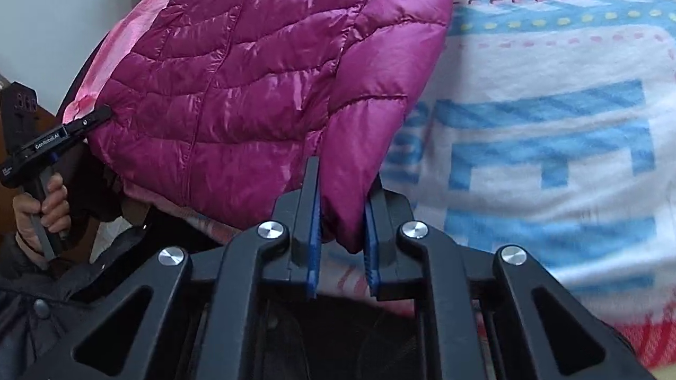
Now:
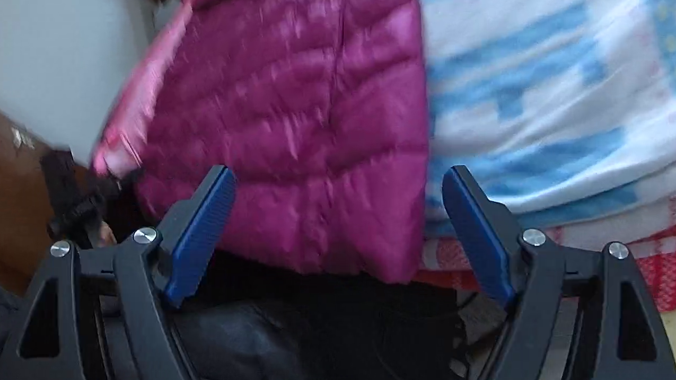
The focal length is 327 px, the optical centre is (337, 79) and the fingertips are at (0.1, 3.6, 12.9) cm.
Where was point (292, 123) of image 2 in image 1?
[303, 80]
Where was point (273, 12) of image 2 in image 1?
out of view
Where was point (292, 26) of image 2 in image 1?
out of view
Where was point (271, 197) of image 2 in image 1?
[267, 156]
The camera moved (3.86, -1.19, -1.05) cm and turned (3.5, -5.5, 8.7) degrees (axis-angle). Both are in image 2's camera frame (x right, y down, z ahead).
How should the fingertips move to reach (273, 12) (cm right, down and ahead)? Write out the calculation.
Same point in image 1: out of view, so can't triangulate
Depth by eye ≈ 31.9 cm
Right of the camera ≈ -6.4 cm
Down from the camera ≈ -6.6 cm
From the fingertips = (right, down, depth) − fingertips = (-6.4, -6.6, 31.9) − (0.1, 3.6, 12.9) = (-6.5, -10.2, 19.0) cm
Would closing now pinch that exact spot? no
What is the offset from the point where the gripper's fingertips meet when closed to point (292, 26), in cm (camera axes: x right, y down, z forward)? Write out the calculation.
Same point in image 1: out of view, so can't triangulate
Depth by eye ≈ 28.8 cm
Right of the camera = (x − centre x) × depth ÷ focal length = (292 − 337) × 28.8 ÷ 327 = -4.0 cm
Down from the camera = (y − centre y) × depth ÷ focal length = (26 − 79) × 28.8 ÷ 327 = -4.7 cm
From the fingertips = (right, down, depth) − fingertips = (-4.0, -4.7, 28.8) − (0.1, 3.6, 12.9) = (-4.1, -8.3, 15.9) cm
Would closing now pinch that exact spot? no
